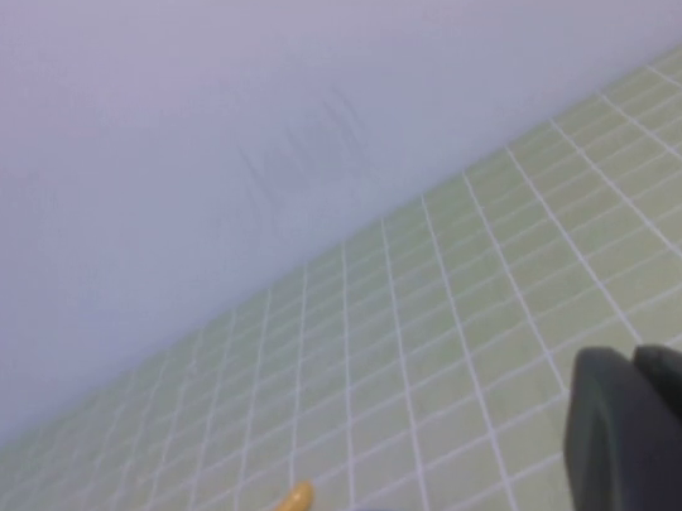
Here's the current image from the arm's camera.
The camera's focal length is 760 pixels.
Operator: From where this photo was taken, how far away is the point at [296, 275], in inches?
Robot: I'd estimate 36.9 in.
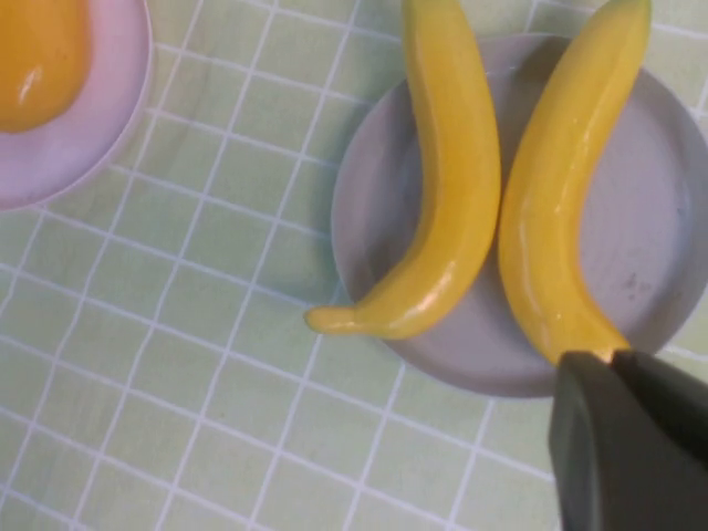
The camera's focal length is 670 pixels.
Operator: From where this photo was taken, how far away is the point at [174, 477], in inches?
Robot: I'd estimate 14.8 in.
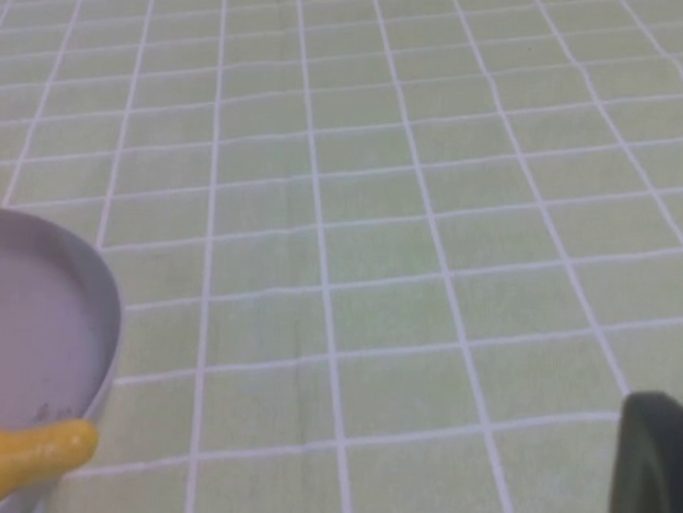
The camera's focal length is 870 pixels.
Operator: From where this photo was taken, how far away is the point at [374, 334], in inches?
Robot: I'd estimate 13.6 in.
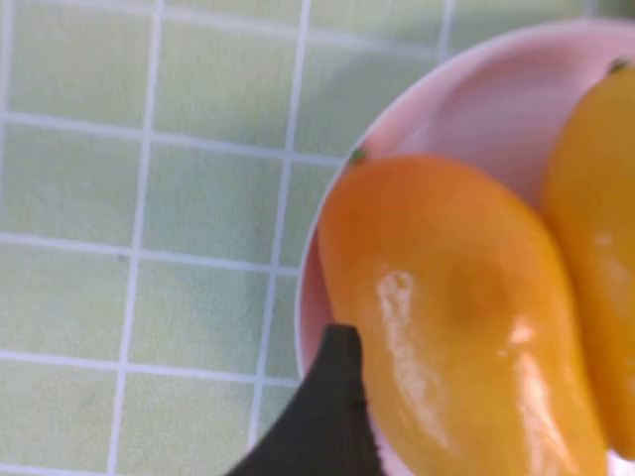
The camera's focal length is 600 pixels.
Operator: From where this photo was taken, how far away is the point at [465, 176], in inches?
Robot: I'd estimate 6.3 in.
